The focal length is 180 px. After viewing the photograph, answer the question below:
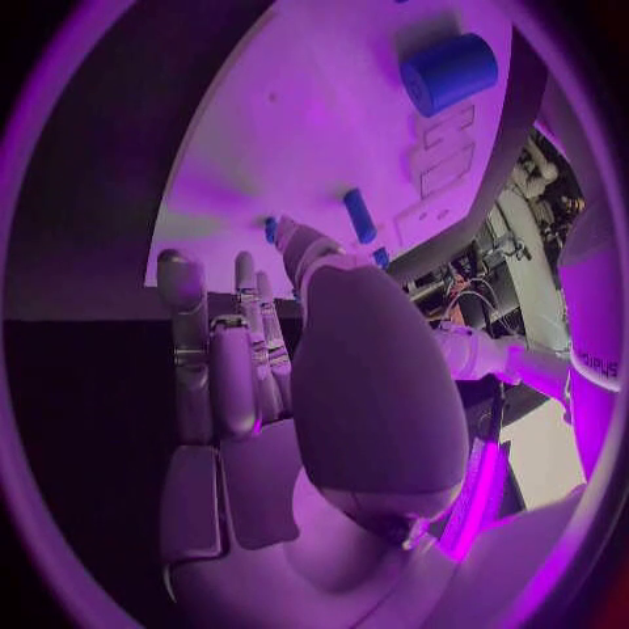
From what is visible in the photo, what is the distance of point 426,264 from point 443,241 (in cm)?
14.6

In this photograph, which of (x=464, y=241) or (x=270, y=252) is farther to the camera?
(x=464, y=241)

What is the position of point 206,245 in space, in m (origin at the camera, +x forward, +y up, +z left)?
(0.139, 0.049, 0.094)

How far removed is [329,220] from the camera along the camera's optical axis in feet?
0.566

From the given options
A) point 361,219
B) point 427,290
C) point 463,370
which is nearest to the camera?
point 361,219

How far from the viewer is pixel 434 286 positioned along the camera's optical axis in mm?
1486

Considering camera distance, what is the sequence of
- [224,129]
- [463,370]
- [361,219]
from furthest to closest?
[463,370] > [361,219] > [224,129]

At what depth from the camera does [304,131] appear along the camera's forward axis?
8.6 cm

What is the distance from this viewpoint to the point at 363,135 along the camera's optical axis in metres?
0.098

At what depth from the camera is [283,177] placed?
11.1 centimetres

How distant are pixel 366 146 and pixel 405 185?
8.1 centimetres

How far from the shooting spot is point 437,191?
0.167m

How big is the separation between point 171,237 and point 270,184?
3.45 inches

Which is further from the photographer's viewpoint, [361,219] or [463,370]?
[463,370]

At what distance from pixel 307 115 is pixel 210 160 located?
61mm

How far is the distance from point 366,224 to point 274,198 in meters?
0.074

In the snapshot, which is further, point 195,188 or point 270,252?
point 270,252

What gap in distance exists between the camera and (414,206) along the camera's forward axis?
0.633 feet

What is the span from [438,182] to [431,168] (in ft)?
0.119

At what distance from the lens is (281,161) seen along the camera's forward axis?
100 millimetres

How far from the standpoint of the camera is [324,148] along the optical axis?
0.100m

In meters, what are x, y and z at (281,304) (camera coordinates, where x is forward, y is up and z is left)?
(0.385, 0.016, 0.063)

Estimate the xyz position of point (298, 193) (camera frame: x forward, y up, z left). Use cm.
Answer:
(12.9, 7.7, 0.9)
